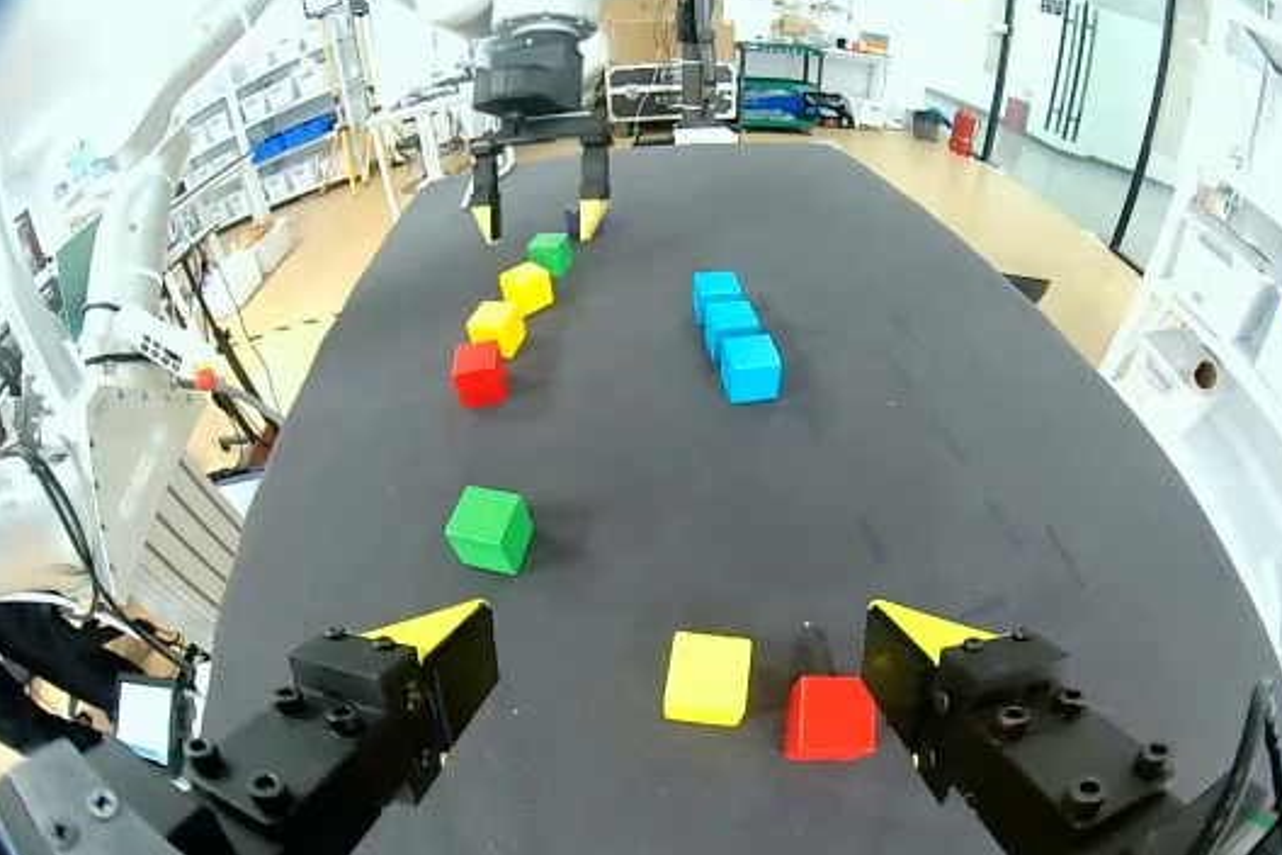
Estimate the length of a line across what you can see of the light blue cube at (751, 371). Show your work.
Actual span: about 4.1 cm
Opposite edges: (751, 336), (751, 401)
Span in pixels = 401 - 336 = 65 px
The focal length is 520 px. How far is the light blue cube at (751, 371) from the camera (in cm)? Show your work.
Depth = focal length * actual span / span in pixels = 520 * 4.1 / 65 = 32.8 cm
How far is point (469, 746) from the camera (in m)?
0.17
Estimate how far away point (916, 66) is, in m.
3.66
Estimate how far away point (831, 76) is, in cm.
365.2
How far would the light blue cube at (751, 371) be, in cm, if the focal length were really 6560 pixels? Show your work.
Depth = focal length * actual span / span in pixels = 6560 * 4.1 / 65 = 413.8 cm
